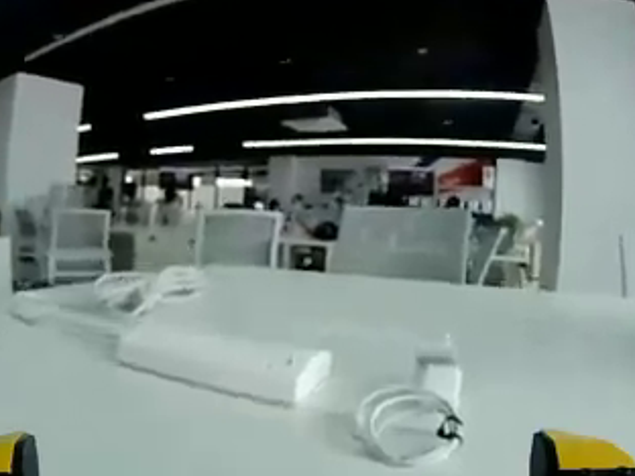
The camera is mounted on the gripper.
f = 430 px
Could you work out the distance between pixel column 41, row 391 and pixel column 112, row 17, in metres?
3.966 metres
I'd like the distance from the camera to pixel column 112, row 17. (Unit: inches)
126.6 inches
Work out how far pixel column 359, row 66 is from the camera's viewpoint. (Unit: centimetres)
429.7 centimetres
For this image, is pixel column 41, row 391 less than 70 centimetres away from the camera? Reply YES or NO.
YES
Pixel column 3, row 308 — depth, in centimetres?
54.4 centimetres
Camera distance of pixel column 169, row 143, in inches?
196.2 inches
